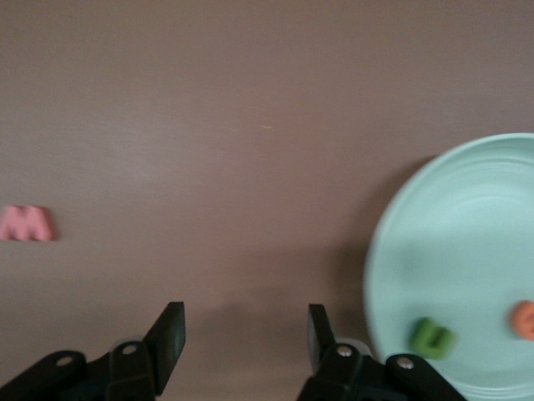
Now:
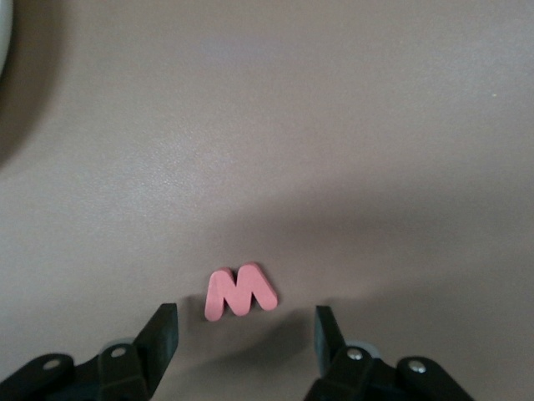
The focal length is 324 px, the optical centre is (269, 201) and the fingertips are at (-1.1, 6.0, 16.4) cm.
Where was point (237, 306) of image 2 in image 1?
[21, 234]
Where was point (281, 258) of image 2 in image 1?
[63, 208]
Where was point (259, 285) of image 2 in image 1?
[41, 223]
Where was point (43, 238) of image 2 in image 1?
out of view
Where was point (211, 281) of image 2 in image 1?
[3, 211]
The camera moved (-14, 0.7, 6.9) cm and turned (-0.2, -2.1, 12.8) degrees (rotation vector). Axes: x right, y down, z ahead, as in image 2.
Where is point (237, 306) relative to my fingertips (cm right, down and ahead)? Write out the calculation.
Match in image 1: (21, 234)
Lens distortion: small
Corrected for the turn = (21, 234) rotated by (0.2, 2.1, -12.8) degrees = (52, 283)
Disparity in x = 52 - 237 = -185 px
Pixels from centre = 52 - 269 = -217 px
Depth = (focal length * move right - pixels from centre * move ahead) / disparity = (324 * (-14) - (-217) * 6.9) / (-185) = (-4536 - (-1497.3)) / (-185) = -3038.7 / (-185) = 16.4 cm
Right of the camera = (x - centre x) * depth / focal length = (237 - 269) * 16.4 / 324 = -1.6 cm
Down from the camera = (y - centre y) * depth / focal length = (306 - 201) * 16.4 / 324 = 5.3 cm
Offset = (right, down, depth) - fingertips = (-1.6, 5.3, 16.4) - (-1.1, 6.0, 16.4) = (-0.5, -0.7, 0.0) cm
Would the fingertips close on that exact spot? yes
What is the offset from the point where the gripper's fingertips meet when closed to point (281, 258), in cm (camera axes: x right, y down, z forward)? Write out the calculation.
Match in image 1: (63, 208)
Lens distortion: small
Corrected for the turn = (63, 208) rotated by (0.2, 2.1, -12.8) degrees = (86, 250)
Disparity in x = 86 - 281 = -195 px
Pixels from centre = 86 - 269 = -183 px
Depth = (focal length * move right - pixels from centre * move ahead) / disparity = (324 * (-14) - (-183) * 6.9) / (-195) = (-4536 - (-1262.7)) / (-195) = -3273.3 / (-195) = 16.8 cm
Right of the camera = (x - centre x) * depth / focal length = (281 - 269) * 16.8 / 324 = 0.6 cm
Down from the camera = (y - centre y) * depth / focal length = (258 - 201) * 16.8 / 324 = 3.0 cm
Offset = (right, down, depth) - fingertips = (0.6, 3.0, 16.8) - (-1.1, 6.0, 16.4) = (1.7, -3.0, 0.4) cm
Would the fingertips close on that exact spot? no
